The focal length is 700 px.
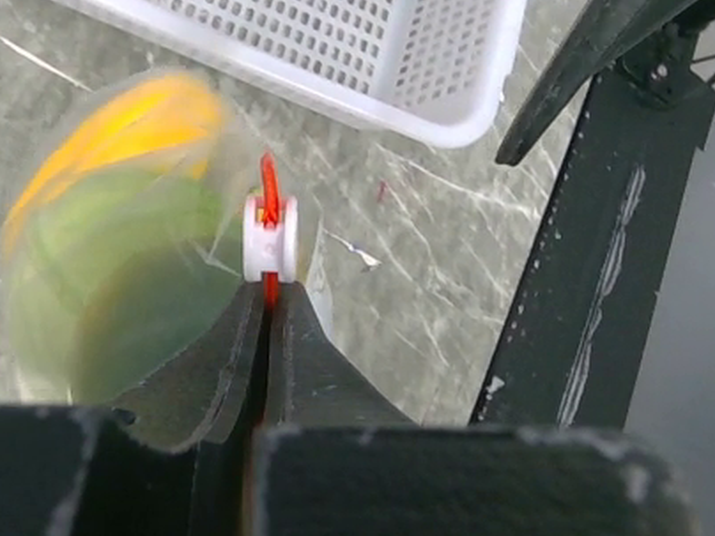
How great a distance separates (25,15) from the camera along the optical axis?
0.402 meters

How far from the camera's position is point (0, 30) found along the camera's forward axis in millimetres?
395

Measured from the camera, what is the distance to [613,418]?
1.805 ft

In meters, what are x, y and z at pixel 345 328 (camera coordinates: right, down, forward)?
(-0.008, 0.040, 0.470)

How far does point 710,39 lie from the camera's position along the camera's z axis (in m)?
0.649

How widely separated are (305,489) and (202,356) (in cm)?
6.9

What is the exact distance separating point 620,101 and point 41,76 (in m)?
0.460

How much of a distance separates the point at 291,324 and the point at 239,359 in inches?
0.71

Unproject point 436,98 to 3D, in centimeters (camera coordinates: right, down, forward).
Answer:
(5.1, -11.0, 44.6)

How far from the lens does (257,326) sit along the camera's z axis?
114 mm

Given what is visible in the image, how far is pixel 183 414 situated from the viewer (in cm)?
7.7

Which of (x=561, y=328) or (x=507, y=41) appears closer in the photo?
(x=507, y=41)

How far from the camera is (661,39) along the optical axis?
61.3 cm

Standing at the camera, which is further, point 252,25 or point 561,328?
point 561,328

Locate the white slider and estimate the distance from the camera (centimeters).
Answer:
(273, 234), 13.6 centimeters

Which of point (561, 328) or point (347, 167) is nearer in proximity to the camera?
point (347, 167)

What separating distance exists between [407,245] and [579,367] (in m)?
0.165

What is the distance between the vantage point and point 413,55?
484 millimetres
